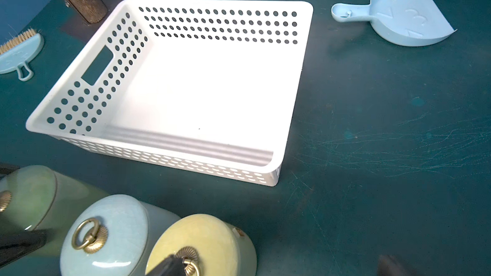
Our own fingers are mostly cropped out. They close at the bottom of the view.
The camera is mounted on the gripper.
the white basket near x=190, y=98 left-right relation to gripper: left
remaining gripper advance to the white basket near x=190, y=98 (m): 0.310
